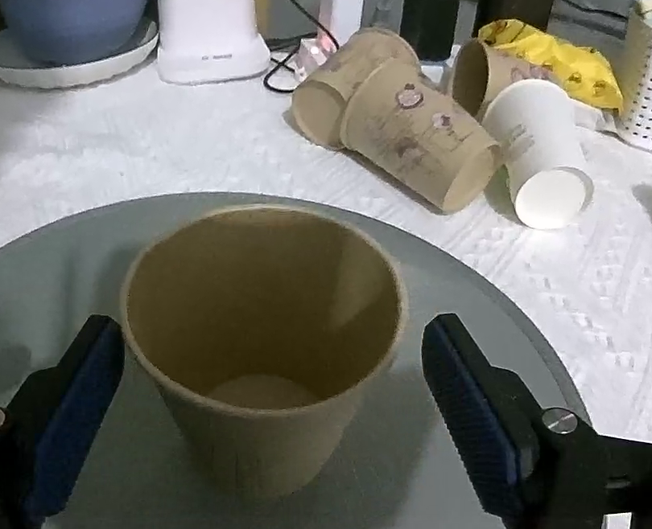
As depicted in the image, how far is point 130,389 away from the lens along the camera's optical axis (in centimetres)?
18.8

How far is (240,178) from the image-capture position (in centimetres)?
30.7

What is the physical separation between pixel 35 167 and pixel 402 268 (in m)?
0.242

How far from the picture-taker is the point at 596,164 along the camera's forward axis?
372mm

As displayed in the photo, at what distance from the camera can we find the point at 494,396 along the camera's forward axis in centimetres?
8.8

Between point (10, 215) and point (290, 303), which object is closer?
point (290, 303)

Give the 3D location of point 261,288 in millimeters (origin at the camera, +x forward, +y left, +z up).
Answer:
(167, 22, -8)

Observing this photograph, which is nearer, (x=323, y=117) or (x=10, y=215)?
(x=10, y=215)

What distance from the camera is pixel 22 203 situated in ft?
0.847

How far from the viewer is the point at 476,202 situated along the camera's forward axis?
1.034 ft

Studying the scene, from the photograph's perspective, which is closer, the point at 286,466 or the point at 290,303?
the point at 286,466

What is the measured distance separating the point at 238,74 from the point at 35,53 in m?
0.190

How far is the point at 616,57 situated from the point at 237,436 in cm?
51.1

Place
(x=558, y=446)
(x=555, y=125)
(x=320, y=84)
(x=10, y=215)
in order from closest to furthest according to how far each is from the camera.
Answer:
(x=558, y=446) → (x=10, y=215) → (x=555, y=125) → (x=320, y=84)

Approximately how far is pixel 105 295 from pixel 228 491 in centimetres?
11.4

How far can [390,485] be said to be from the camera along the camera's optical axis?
0.174m

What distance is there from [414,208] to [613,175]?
19.7 centimetres

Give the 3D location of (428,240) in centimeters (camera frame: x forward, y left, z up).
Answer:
(28.4, -5.9, 1.3)

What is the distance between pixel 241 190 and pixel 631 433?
0.257 m

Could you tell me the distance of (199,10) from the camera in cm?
39.4

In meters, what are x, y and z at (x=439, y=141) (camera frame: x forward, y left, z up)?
(0.272, -0.066, 0.068)

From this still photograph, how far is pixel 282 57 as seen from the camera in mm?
452

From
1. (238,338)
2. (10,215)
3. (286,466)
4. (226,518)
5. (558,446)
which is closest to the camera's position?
(558,446)
